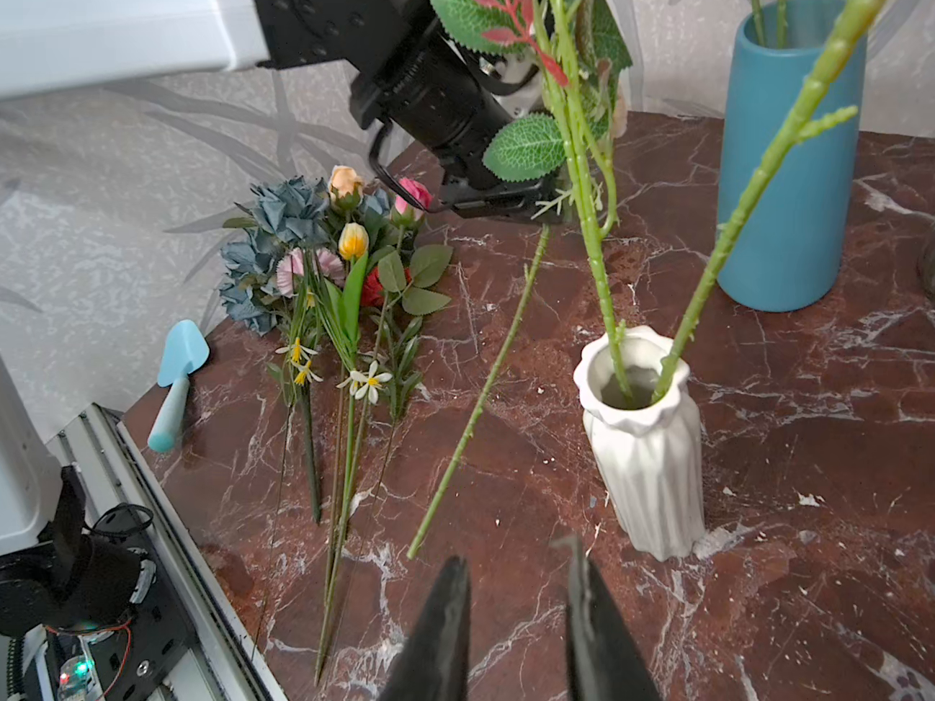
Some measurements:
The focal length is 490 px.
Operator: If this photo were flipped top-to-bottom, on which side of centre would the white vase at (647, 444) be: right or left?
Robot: right
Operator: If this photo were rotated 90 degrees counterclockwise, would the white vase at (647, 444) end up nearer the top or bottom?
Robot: top
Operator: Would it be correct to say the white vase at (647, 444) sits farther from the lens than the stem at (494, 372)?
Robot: no
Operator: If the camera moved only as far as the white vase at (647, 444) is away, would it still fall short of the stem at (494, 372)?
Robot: yes
